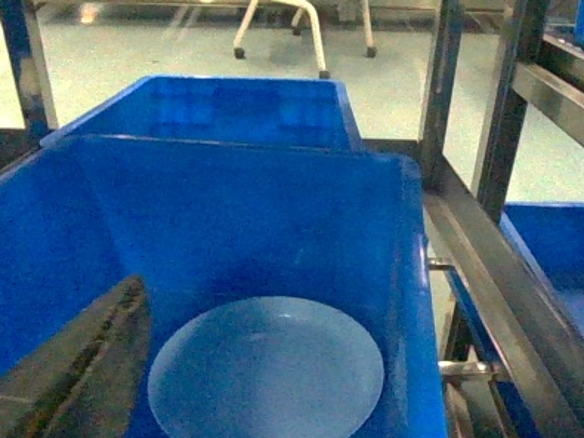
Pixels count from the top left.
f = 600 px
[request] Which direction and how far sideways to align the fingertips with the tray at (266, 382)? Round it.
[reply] Left: 7 centimeters
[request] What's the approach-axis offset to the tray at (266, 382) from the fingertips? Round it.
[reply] About 25 centimeters
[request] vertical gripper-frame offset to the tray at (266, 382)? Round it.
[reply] Down: 33 centimeters
